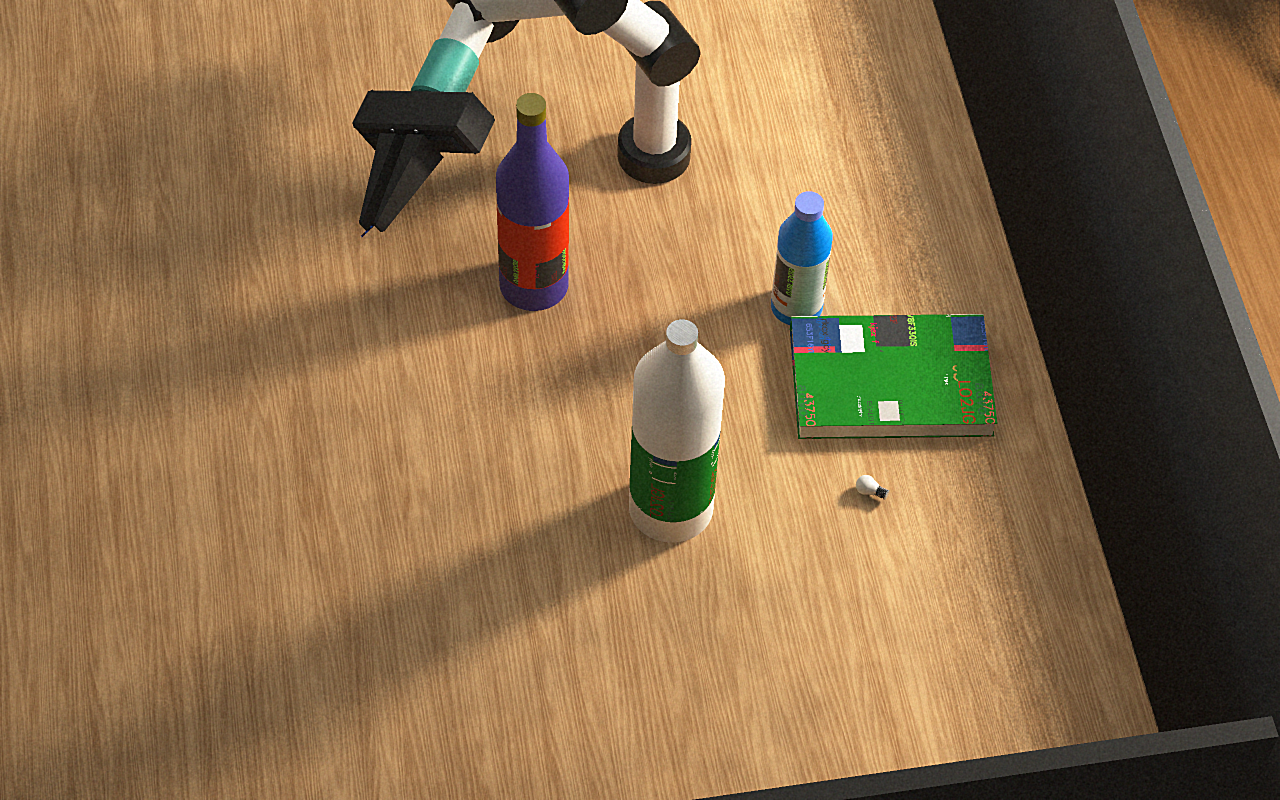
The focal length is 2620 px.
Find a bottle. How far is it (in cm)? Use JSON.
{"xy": [802, 260], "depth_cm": 275.8}
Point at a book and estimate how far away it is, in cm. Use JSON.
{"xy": [892, 376], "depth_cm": 279.2}
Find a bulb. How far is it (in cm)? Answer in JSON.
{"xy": [870, 487], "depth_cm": 272.3}
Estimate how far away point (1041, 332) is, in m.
3.316
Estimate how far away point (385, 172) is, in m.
2.823
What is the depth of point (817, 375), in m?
2.790
